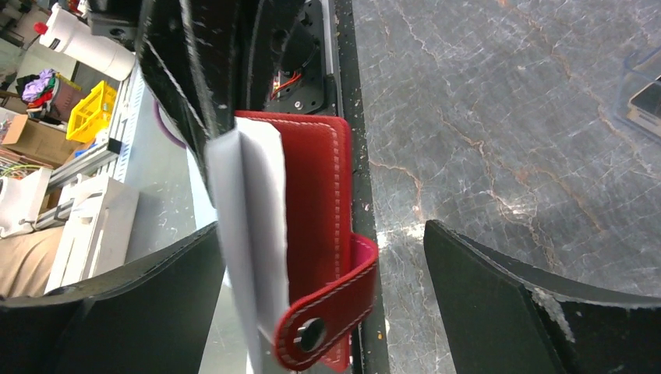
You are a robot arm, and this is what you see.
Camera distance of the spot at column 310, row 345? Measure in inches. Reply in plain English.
The camera sees the spot at column 310, row 345 at a depth of 3.6 inches.
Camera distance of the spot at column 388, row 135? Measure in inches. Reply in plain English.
The camera sees the spot at column 388, row 135 at a depth of 14.2 inches.
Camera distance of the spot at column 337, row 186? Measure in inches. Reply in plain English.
The camera sees the spot at column 337, row 186 at a depth of 4.4 inches.
